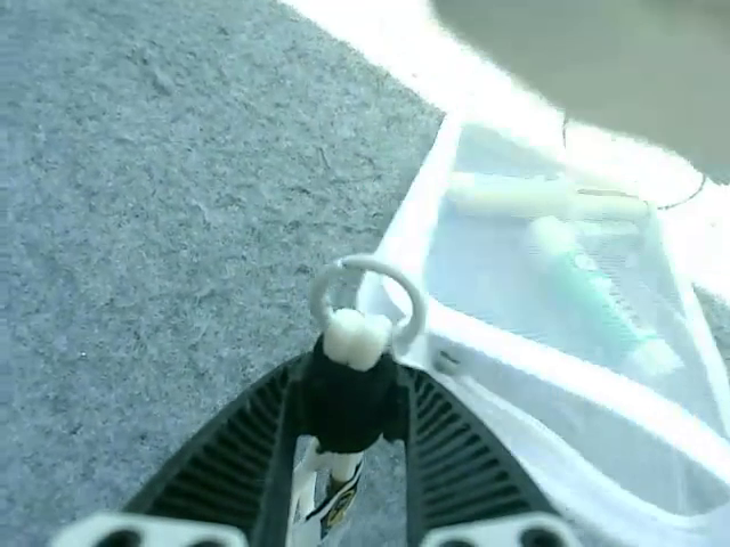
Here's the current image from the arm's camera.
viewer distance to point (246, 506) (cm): 8.1
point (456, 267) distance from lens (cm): 24.6
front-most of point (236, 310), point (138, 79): point (236, 310)
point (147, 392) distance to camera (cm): 23.3
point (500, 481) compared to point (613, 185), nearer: point (500, 481)
